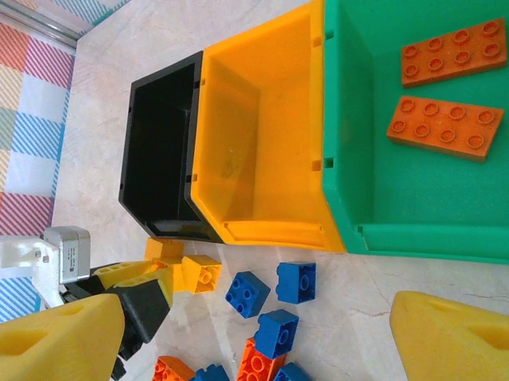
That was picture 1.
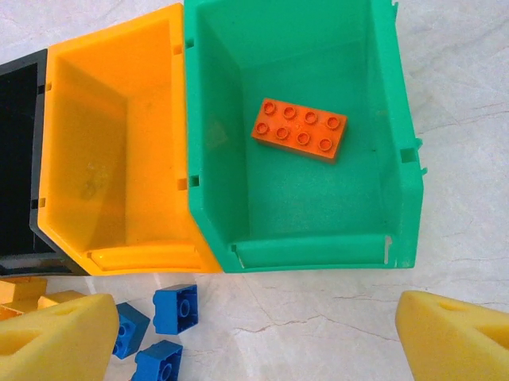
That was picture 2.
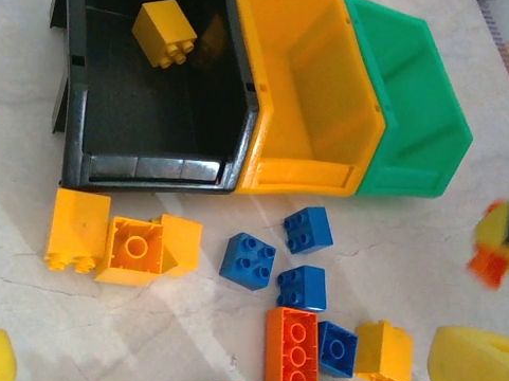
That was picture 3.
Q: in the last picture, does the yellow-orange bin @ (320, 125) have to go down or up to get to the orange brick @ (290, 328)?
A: down
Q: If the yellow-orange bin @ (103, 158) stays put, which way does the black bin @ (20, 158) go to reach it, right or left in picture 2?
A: right
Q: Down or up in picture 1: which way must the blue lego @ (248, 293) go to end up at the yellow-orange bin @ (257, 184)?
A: up
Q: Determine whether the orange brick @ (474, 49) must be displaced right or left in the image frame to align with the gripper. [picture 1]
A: left
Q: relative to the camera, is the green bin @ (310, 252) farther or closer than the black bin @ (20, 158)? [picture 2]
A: closer
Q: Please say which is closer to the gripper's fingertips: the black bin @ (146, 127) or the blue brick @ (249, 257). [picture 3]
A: the blue brick
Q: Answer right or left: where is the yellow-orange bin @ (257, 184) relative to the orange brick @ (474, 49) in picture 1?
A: left
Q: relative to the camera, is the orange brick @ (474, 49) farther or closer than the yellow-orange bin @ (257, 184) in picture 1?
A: closer
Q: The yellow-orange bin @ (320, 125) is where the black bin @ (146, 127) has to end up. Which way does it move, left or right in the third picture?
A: right
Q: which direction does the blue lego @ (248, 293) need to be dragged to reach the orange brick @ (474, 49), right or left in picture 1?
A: right
